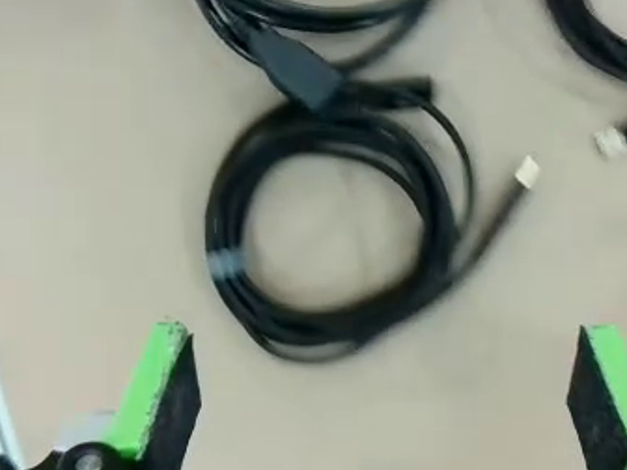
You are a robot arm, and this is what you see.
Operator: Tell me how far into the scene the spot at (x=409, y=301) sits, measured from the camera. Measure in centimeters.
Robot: 32.3 cm
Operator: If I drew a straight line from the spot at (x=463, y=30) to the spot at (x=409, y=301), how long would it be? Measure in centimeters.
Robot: 13.6 cm
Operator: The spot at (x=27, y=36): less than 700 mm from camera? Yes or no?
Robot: Yes
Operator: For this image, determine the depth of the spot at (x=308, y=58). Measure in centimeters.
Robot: 29.1 cm
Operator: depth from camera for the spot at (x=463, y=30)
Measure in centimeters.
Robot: 31.7 cm
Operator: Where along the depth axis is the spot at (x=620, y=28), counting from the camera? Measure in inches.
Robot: 12.3 in
